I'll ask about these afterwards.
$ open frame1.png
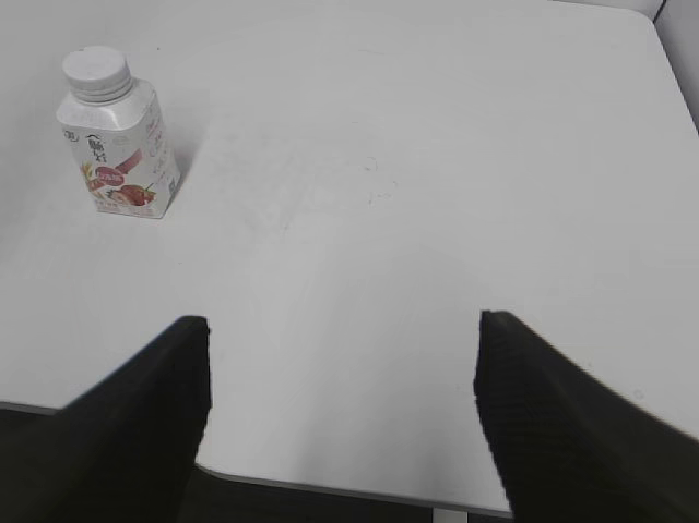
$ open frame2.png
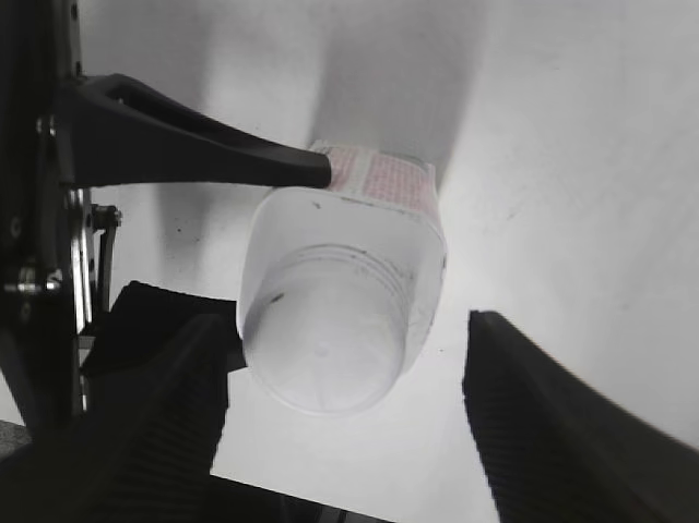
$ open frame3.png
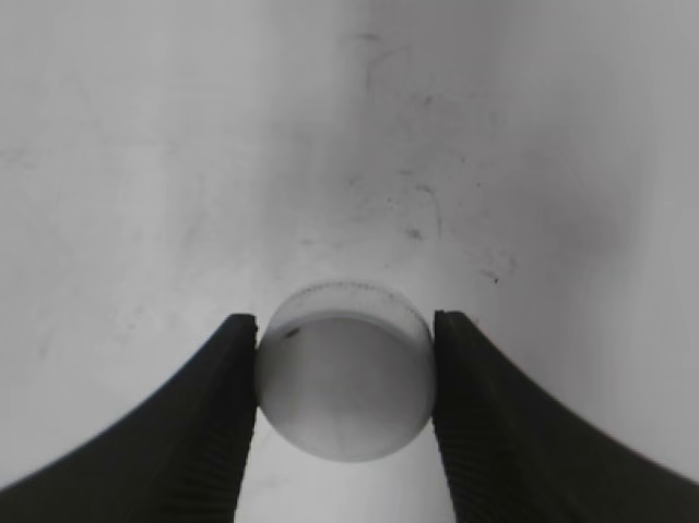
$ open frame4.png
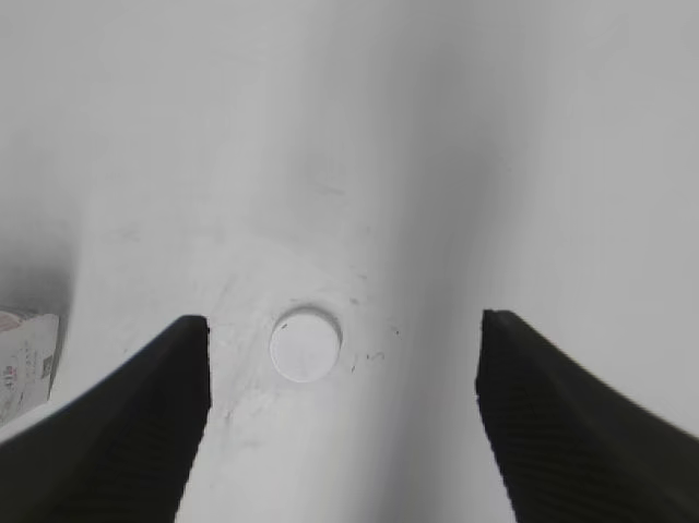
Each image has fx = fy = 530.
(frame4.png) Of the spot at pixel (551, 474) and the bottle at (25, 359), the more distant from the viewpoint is the bottle at (25, 359).
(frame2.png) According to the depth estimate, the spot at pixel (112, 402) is 0.083 m from the camera.
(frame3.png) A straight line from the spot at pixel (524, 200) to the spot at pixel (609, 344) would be 0.056 m long.
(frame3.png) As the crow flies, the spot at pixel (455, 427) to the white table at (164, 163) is 0.121 m.
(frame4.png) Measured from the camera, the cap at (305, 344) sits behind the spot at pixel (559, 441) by 0.220 m.
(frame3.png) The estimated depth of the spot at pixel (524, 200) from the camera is 0.169 m.
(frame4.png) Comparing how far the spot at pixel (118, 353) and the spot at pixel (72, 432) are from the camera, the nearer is the spot at pixel (72, 432).
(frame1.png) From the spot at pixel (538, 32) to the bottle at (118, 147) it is 0.485 m.
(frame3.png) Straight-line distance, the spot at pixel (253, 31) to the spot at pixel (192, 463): 0.131 m.
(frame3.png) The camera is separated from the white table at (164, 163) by 0.171 m.
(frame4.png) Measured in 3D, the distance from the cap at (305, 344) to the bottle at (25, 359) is 0.139 m.
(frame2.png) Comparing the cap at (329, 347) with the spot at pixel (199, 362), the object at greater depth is the cap at (329, 347).
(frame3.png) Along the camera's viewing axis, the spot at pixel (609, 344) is 0.176 m out.
